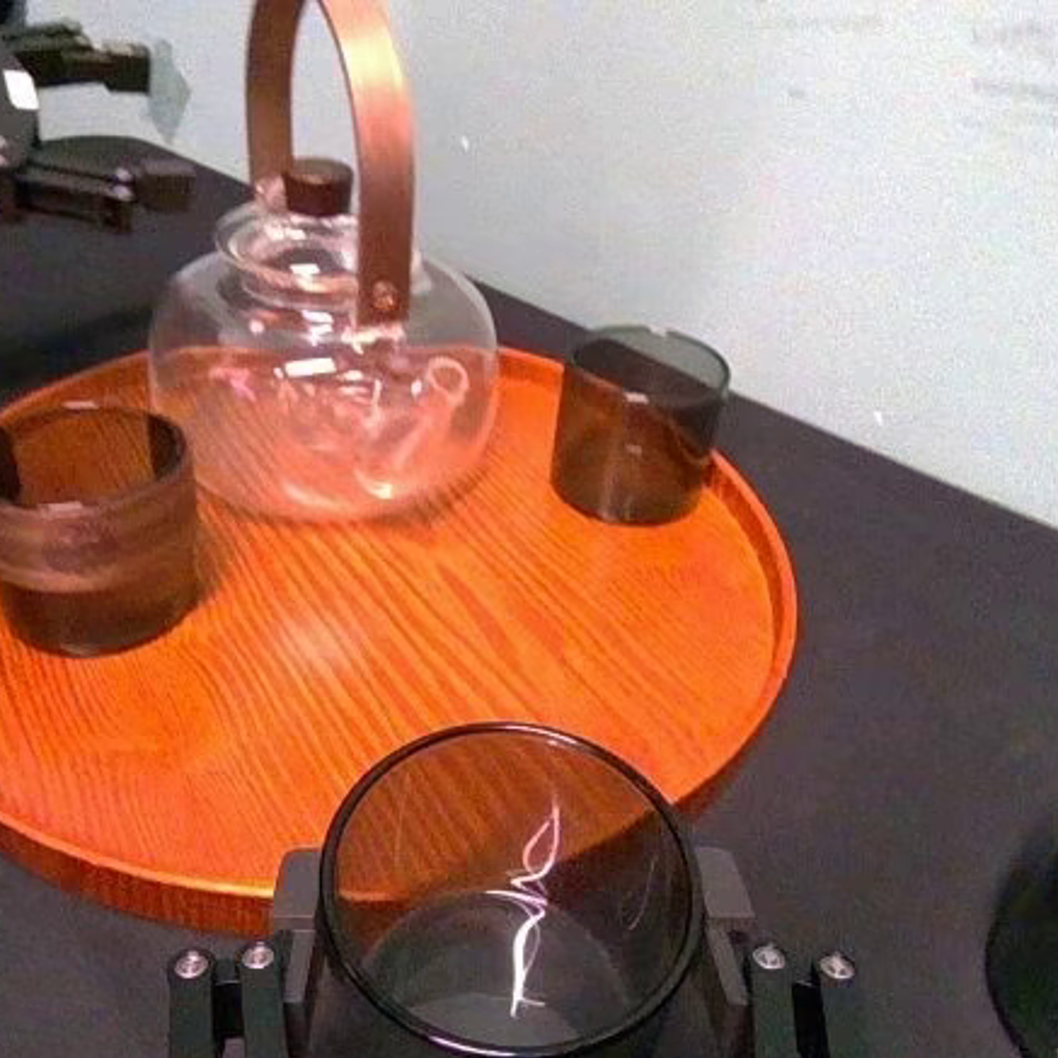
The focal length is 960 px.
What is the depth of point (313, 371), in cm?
33.8
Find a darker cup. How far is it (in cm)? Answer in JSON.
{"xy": [119, 591], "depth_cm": 29.3}
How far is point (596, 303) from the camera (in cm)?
56.0
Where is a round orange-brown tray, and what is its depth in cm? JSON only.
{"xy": [153, 775], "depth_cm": 27.3}
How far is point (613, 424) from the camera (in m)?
0.37
